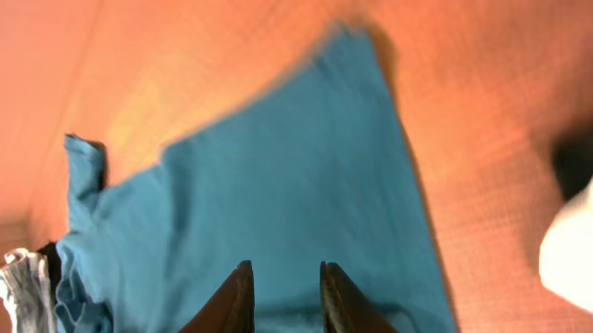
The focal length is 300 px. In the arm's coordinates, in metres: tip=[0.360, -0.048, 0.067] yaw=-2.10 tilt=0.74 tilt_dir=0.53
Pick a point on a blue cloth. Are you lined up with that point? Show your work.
Blue cloth: at (281, 191)
Where the gripper would land if lowered vertically: (389, 221)
Gap right in the image ≈ -0.076 m
Gap up in the image ≈ 0.008 m
Image right, in the arm's axes = (cos(yaw), sin(yaw)) = (cos(-2.10), sin(-2.10)) = (-0.505, -0.863)
Image up, in the arm's axes = (-sin(yaw), cos(yaw)) = (0.863, -0.505)
Move = gap right · image right + gap up · image up = -0.076 · (-0.505, -0.863) + 0.008 · (0.863, -0.505) = (0.045, 0.062) m
New position = tip + move = (0.360, -0.048) + (0.045, 0.062) = (0.405, 0.014) m
Length of the move = √(0.045² + 0.062²) = 0.077 m
Lined up (within 0.02 m)? 0.077 ≥ 0.02, so no
